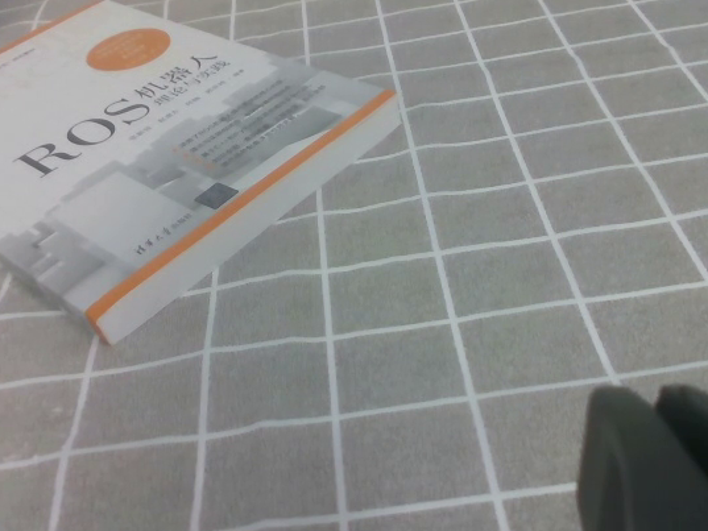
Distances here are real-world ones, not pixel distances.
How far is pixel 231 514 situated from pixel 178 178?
0.534 ft

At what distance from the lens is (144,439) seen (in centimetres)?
27.1

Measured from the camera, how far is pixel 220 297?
0.32 meters

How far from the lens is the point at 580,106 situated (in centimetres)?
38.0

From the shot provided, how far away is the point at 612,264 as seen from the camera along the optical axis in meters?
0.30

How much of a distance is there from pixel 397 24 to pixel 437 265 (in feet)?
0.70

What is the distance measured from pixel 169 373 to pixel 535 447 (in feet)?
0.44

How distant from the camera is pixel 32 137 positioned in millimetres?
395

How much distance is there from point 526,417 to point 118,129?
24.5cm

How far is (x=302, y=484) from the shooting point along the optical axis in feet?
0.81

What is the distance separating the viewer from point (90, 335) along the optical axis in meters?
0.31

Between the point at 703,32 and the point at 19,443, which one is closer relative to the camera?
the point at 19,443

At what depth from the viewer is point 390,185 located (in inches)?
14.08

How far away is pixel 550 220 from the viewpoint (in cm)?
32.3

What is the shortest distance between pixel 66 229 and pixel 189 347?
82 mm

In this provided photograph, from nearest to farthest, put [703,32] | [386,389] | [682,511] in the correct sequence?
[682,511]
[386,389]
[703,32]

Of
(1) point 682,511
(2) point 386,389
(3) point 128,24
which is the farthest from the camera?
(3) point 128,24

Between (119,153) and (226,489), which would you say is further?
(119,153)

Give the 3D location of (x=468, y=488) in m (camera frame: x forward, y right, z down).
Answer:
(0.238, 0.034, 0.067)

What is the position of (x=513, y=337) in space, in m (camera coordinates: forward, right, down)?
(0.279, 0.056, 0.025)

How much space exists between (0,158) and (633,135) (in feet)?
0.97

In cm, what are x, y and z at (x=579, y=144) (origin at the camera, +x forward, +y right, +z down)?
(35.8, 10.0, -5.4)

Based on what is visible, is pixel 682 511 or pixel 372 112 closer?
pixel 682 511
